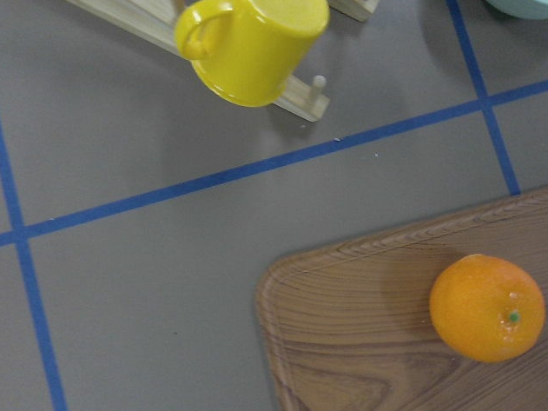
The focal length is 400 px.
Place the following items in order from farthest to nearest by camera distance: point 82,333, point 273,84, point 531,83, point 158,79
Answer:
point 531,83
point 158,79
point 82,333
point 273,84

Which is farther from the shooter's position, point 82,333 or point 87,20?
point 87,20

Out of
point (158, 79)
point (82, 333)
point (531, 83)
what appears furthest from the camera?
point (531, 83)

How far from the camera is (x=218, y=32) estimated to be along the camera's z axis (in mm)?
245

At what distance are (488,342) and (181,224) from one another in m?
0.24

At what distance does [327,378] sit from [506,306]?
0.14m

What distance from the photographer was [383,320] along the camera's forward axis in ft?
1.04

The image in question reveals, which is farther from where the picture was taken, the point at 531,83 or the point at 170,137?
the point at 531,83

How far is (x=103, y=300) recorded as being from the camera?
31.7 centimetres

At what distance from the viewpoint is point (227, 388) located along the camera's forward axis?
0.32 meters

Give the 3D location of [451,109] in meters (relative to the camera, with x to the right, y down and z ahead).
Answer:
(0.154, -0.083, 0.351)

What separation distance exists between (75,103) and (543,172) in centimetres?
40.2

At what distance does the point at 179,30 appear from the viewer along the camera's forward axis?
24.2cm

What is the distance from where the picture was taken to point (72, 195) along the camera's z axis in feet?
1.06

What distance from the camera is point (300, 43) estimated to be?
0.793 ft

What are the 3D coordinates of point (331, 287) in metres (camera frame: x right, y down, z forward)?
(0.045, 0.064, 0.316)

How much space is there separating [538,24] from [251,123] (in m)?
0.28

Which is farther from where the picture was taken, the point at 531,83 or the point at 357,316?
the point at 531,83

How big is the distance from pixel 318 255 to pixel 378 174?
0.286ft

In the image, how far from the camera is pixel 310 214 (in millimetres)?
334

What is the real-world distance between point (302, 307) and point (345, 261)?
4.9cm

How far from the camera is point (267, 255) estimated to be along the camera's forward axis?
329 millimetres

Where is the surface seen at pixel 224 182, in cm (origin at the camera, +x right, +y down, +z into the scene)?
(-4.1, -1.9, 33.2)
